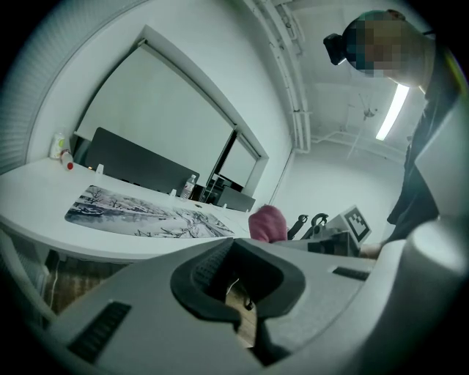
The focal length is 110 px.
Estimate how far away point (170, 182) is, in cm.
77.8
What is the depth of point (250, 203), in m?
1.713
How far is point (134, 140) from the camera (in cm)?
63.4
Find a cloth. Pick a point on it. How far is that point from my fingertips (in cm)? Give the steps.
Where the fingertips would meet: at (241, 236), depth: about 11.0 cm
Cloth: at (267, 222), depth: about 17.0 cm
Forward = object depth - fingertip depth = 17.0 - 11.0 = 6.0 cm
Right of the fingertips: about 4.7 cm
Down from the fingertips: about 0.6 cm
Straight-line distance = sqrt(forward^2 + right^2 + down^2) = sqrt(6.0^2 + 4.7^2 + 0.6^2) = 7.6 cm
